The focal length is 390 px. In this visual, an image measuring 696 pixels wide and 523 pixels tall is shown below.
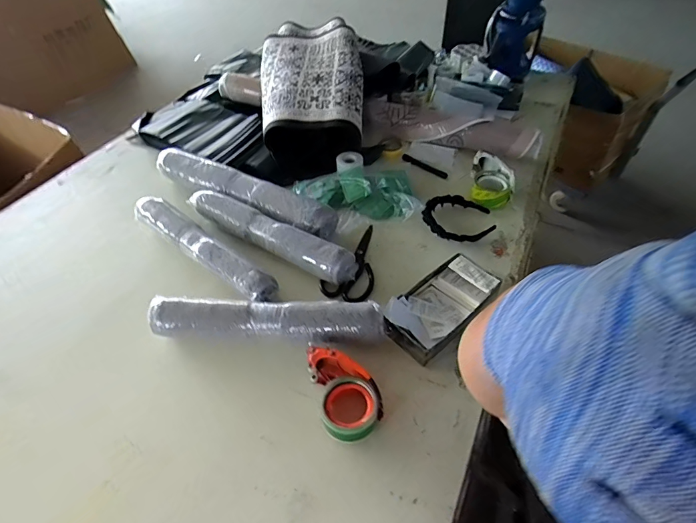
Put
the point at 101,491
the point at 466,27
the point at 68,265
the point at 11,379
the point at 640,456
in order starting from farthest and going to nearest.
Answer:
the point at 466,27 > the point at 68,265 > the point at 11,379 > the point at 101,491 > the point at 640,456

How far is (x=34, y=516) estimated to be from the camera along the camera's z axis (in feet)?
1.795

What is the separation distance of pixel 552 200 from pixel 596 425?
6.629ft

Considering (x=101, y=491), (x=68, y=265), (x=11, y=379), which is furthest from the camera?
(x=68, y=265)

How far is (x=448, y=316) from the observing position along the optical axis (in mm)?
688

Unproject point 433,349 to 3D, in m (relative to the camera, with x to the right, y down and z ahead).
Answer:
(0.140, 0.144, 0.648)

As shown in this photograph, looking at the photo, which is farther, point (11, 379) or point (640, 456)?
point (11, 379)

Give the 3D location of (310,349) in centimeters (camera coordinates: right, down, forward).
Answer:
(-6.0, 14.2, 64.0)

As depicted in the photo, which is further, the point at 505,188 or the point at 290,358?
the point at 505,188

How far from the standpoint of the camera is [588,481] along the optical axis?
102 millimetres

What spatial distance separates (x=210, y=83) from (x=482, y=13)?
0.848 metres

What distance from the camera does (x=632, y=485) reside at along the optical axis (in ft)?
0.309

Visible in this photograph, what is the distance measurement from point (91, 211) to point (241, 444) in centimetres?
68.6

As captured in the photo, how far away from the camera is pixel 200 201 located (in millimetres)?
863

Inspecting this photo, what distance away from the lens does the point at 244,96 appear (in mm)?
1117

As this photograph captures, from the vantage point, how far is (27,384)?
684 mm

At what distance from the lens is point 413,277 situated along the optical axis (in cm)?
82.5

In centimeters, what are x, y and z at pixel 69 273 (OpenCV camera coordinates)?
(-58.8, 2.6, 83.2)

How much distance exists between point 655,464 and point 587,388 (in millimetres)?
21

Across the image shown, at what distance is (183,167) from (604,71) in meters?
1.436

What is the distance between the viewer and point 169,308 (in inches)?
26.84

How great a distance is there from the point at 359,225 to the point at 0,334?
72.8cm

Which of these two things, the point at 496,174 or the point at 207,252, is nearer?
the point at 207,252
